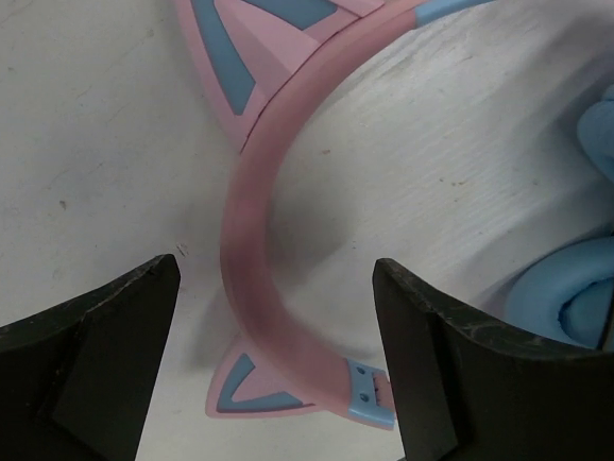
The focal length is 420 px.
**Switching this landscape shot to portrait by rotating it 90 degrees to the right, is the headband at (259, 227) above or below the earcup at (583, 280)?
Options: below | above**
above

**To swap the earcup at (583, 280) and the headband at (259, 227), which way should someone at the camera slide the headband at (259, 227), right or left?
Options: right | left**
right

